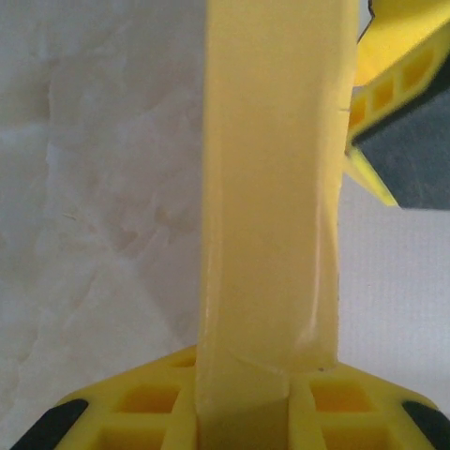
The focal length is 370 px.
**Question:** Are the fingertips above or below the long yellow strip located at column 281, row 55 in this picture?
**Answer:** below

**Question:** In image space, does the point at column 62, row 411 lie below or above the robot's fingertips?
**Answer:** below

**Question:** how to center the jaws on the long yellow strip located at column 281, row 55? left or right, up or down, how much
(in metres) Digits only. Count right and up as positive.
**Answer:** 0.006, 0.071

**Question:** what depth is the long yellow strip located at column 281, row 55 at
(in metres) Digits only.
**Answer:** 0.061

